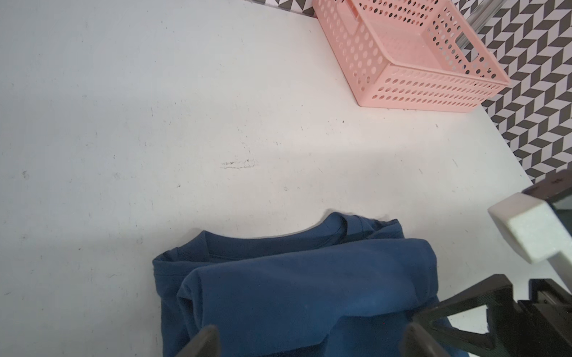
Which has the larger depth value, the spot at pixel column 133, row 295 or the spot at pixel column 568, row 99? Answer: the spot at pixel column 568, row 99
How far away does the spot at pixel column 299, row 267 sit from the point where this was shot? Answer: 18.7 centimeters
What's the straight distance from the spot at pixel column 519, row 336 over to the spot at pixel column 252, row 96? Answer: 34.3 centimeters
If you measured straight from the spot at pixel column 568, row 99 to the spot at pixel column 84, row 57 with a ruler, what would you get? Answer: 83.6 centimeters
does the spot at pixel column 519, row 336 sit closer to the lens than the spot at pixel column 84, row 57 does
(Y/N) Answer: Y
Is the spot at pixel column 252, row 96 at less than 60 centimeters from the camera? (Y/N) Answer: Y
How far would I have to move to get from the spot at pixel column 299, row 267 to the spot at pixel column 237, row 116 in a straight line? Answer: 19.1 centimeters
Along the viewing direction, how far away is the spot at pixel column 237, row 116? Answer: 30.2 centimeters
